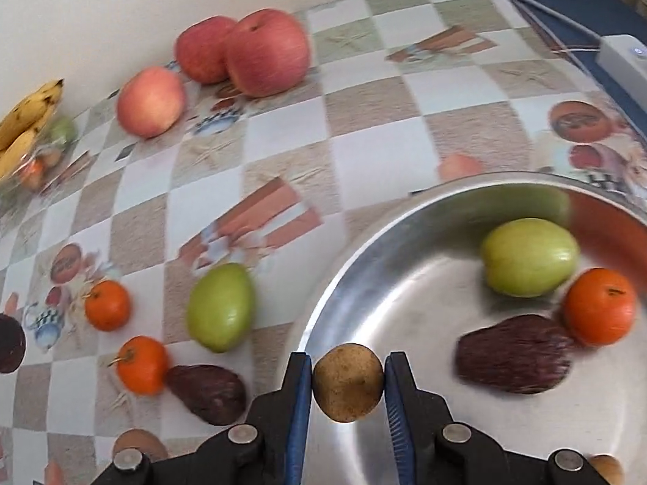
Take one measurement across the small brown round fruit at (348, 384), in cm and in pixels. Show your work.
True span: about 2.6 cm
Edges: (348, 342), (348, 423)
Span in the image = 423 - 342 = 81 px
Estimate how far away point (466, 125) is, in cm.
22.4
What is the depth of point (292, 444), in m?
0.077
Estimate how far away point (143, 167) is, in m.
0.292
